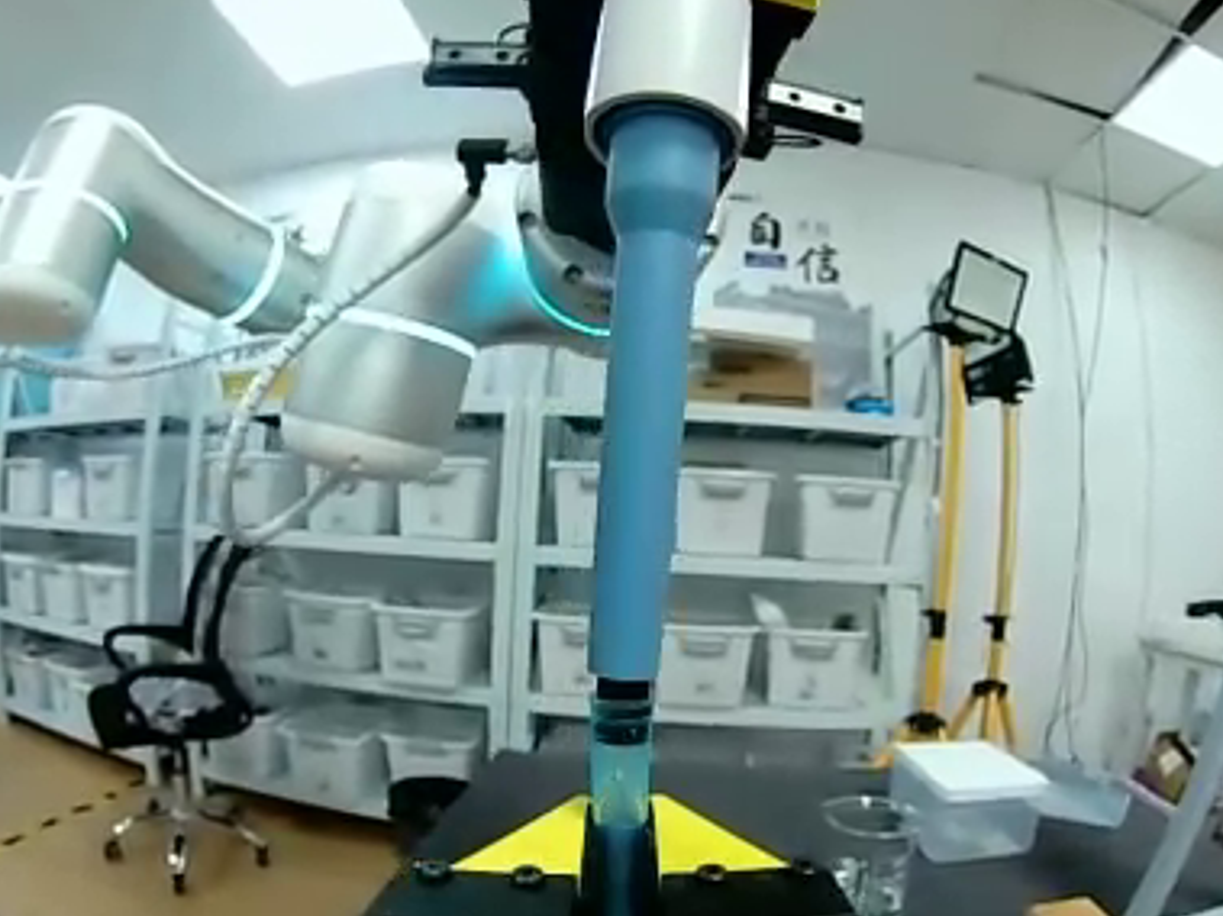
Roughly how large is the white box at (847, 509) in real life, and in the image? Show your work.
True span: about 22.4 cm
Opposite edges: (847, 478), (847, 559)
Apparent span = 559 - 478 = 81 px
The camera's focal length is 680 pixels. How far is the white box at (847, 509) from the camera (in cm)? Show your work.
Depth = focal length * true span / apparent span = 680 * 22.4 / 81 = 188.0 cm
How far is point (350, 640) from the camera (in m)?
1.890
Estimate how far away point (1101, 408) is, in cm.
221.7
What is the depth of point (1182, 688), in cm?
202.5
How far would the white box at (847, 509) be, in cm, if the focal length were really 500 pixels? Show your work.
Depth = focal length * true span / apparent span = 500 * 22.4 / 81 = 138.3 cm
